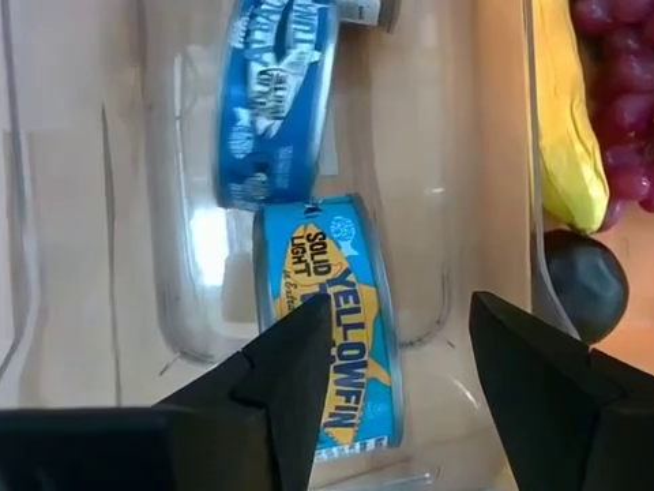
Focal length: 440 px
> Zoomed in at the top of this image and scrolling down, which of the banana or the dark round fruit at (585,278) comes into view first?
The banana.
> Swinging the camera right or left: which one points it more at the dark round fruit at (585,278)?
Right.
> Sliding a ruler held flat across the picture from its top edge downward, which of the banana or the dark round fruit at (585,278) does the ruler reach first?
The banana.
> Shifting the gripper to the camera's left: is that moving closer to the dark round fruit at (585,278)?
No.
